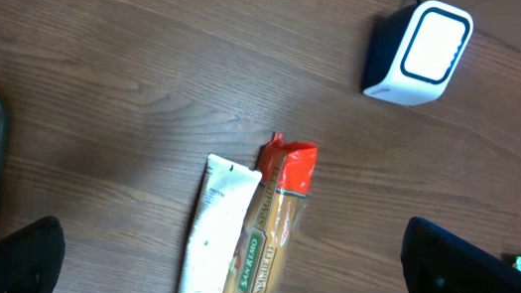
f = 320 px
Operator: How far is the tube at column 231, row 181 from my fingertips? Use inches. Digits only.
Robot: 11.3
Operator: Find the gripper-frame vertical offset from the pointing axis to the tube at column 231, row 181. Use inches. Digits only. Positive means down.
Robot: 6.2
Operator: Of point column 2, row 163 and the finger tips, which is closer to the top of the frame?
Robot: point column 2, row 163
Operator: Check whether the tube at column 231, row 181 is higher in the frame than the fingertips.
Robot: yes
